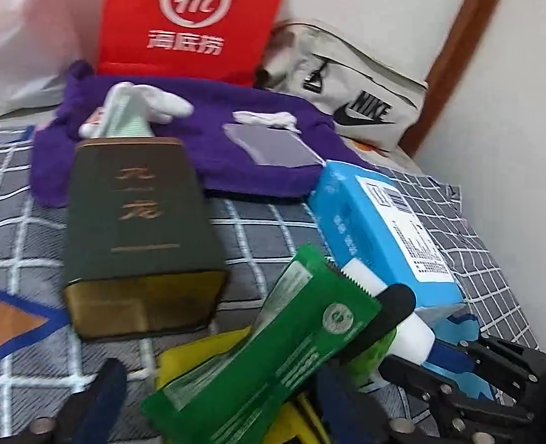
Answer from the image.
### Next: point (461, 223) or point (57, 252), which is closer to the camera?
point (57, 252)

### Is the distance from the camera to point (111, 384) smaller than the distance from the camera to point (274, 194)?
yes

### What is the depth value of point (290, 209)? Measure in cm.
29.9 cm

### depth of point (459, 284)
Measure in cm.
31.7 cm

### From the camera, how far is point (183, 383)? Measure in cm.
12.4 cm

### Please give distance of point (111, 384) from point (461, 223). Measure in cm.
59.3 cm

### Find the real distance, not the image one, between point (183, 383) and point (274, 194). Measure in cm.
18.8 cm

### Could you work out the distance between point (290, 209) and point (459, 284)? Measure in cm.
22.4 cm

